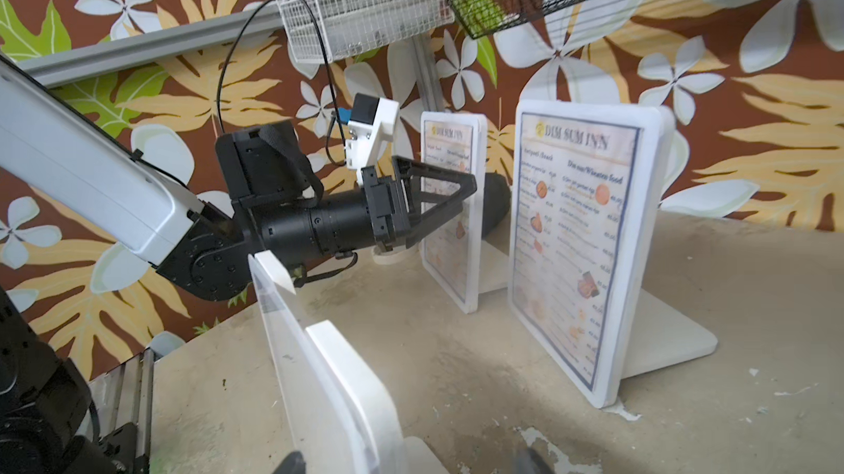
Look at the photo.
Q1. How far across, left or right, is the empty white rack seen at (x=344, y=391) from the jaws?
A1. left by 1.8 cm

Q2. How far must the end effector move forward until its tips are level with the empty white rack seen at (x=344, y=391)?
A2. approximately 1.0 cm

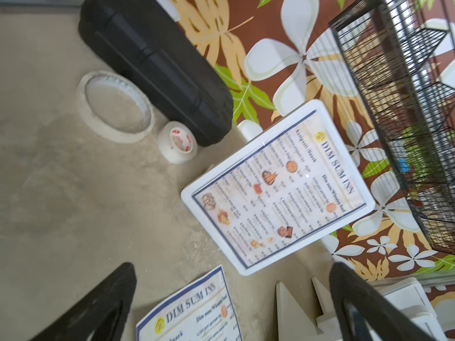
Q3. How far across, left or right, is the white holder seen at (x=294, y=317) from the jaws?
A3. right by 11.3 cm

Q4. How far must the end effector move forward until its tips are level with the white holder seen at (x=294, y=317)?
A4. approximately 15.4 cm

